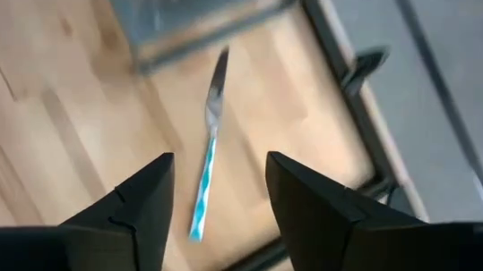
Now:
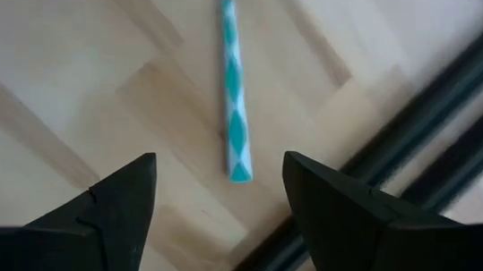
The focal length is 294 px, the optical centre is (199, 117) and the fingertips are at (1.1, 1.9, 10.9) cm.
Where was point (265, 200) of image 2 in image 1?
[207, 255]
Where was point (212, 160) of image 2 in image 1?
[182, 223]
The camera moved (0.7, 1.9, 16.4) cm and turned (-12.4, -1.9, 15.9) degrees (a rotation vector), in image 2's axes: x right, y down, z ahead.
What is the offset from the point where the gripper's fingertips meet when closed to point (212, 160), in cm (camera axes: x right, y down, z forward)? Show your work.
Same point in image 1: (182, 223)
Lens distortion: small
Corrected for the turn = (182, 223) rotated by (12.4, 1.9, -15.9) degrees = (212, 155)
Shift in y = 155 − 160 = -5 px, too small to triangulate
Depth ≈ 20.2 cm
Right of the camera = (x − centre x) × depth ÷ focal length = (212 − 199) × 20.2 ÷ 294 = 0.9 cm
Down from the camera = (y − centre y) × depth ÷ focal length = (160 − 117) × 20.2 ÷ 294 = 3.0 cm
Offset = (right, down, depth) − fingertips = (0.9, 3.0, 20.2) − (1.1, 1.9, 10.9) = (-0.2, 1.1, 9.3) cm
Would closing now pinch that exact spot? no
